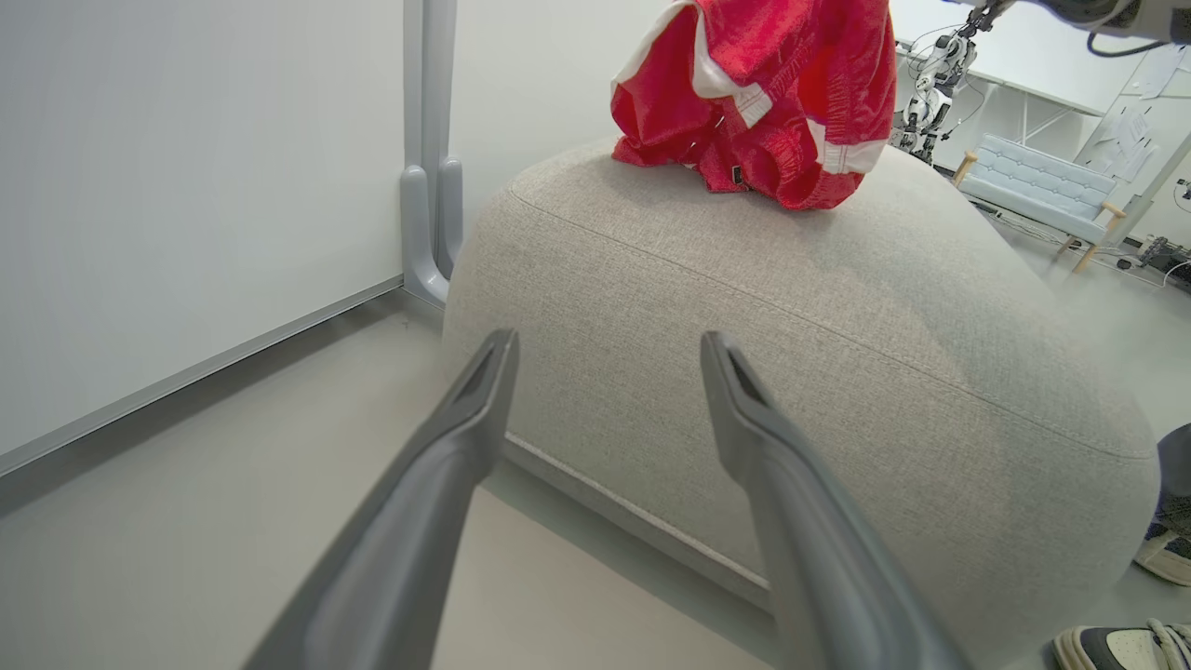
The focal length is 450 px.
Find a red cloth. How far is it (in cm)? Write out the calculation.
Position in the image: (755, 89)
Endpoints: (611, 104), (894, 104)
Size in pixels = 894 - 611 = 283 px
True size: about 20.5 cm
Depth = focal length * true size / size in pixels = 450 * 20.5 / 283 = 32.6 cm
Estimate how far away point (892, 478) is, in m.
0.280
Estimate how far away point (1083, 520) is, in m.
0.255
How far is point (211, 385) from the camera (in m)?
0.517
